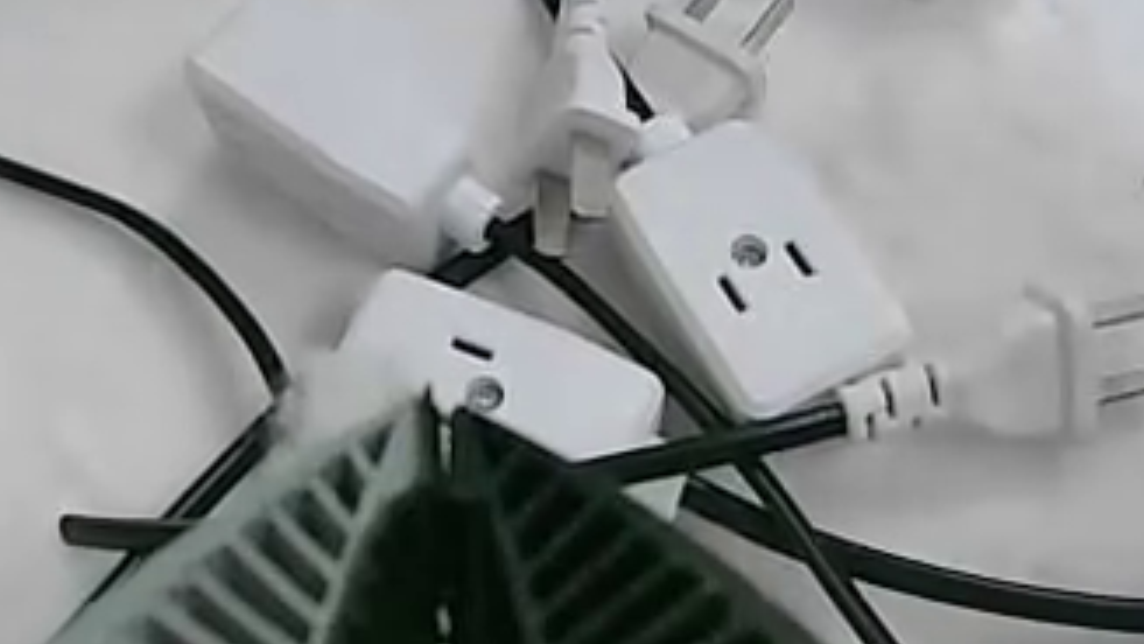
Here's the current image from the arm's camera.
From the camera, how far is the white socket block near [736, 243]?
(A) 23 centimetres
(B) 15 centimetres
(A)
Estimate the white socket block near [736, 243]'s real width, not how big it looks in the image. A rough figure will do.
3 centimetres
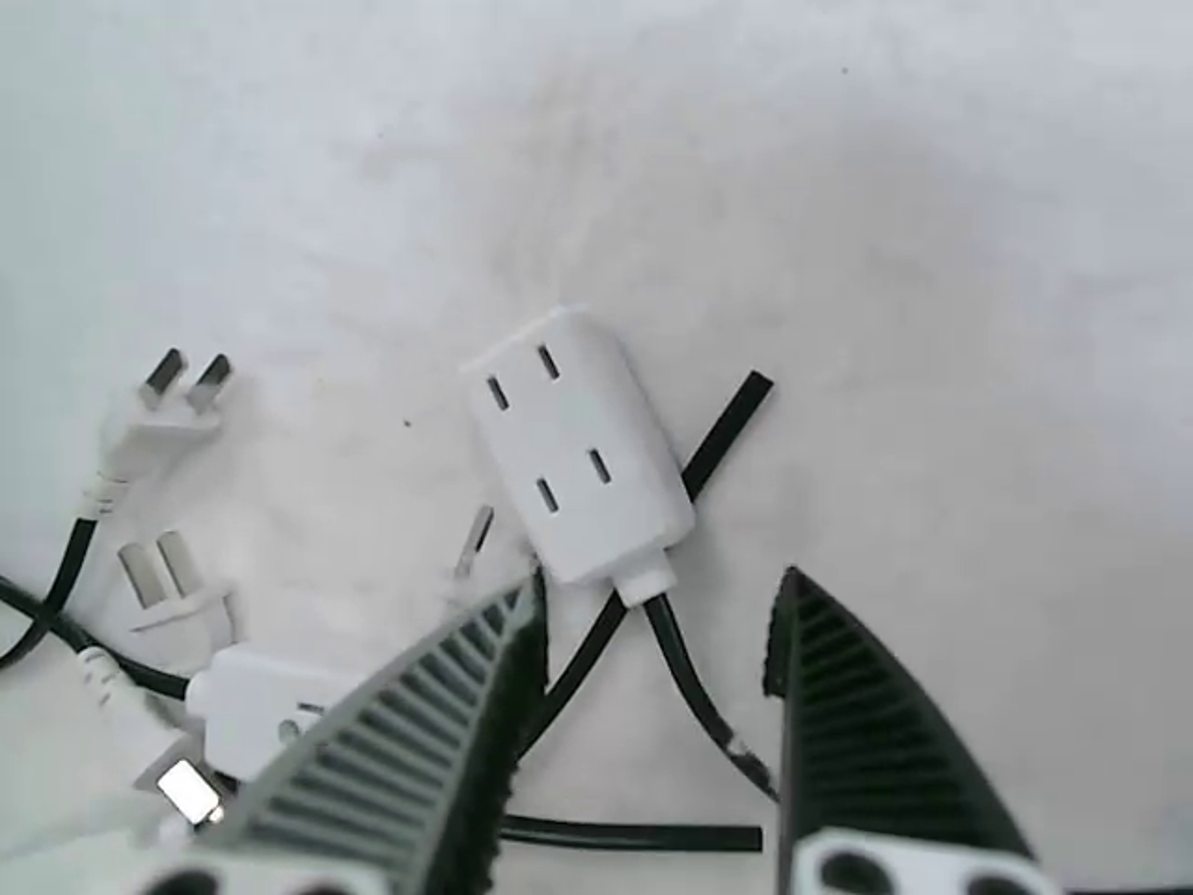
From the camera, how far is the plug near [586, 465]?
(A) 16 centimetres
(B) 27 centimetres
(A)
Estimate the plug near [586, 465]'s real width, not how big it looks in the image.
(A) 7 centimetres
(B) 3 centimetres
(B)
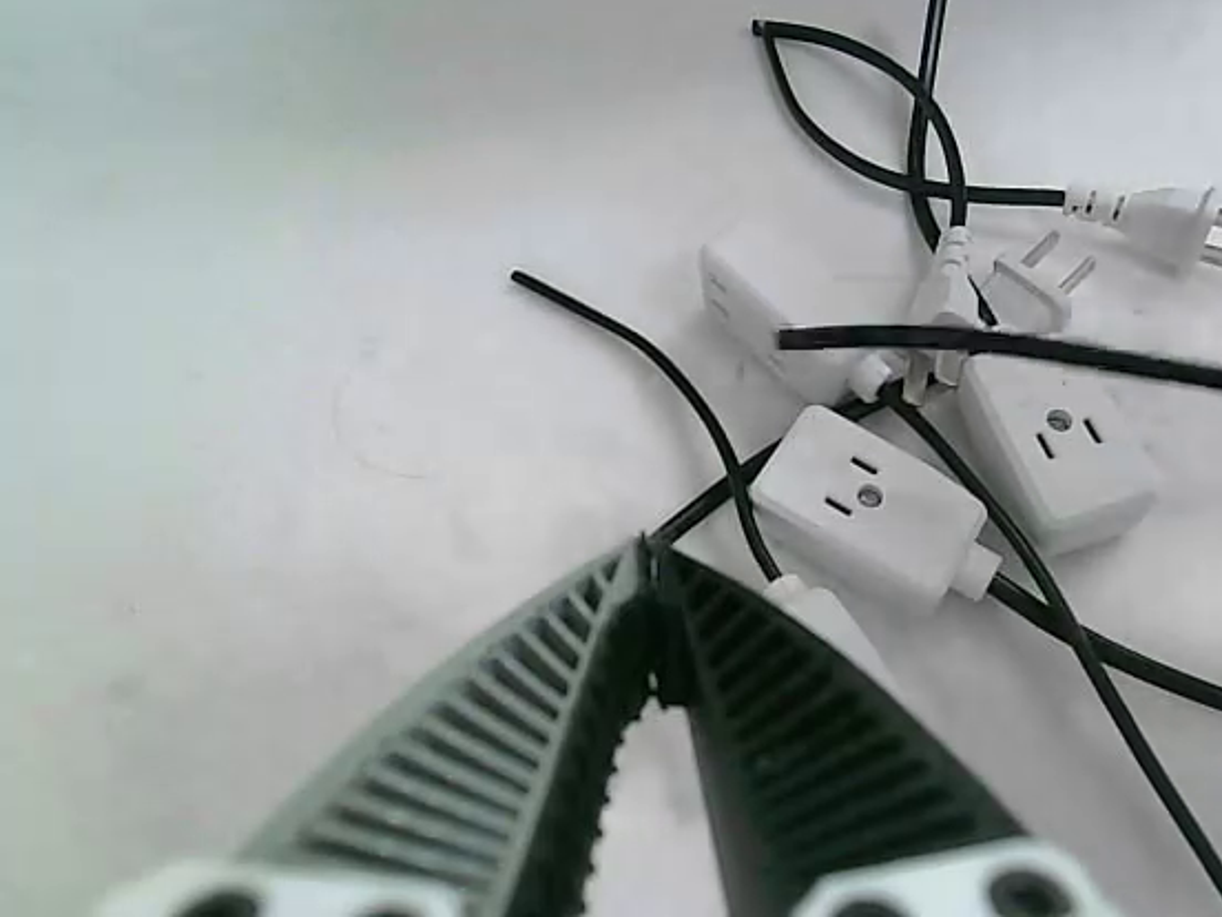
From the camera, how far is the white socket block near [1059, 452]?
(A) 11 centimetres
(B) 21 centimetres
(B)
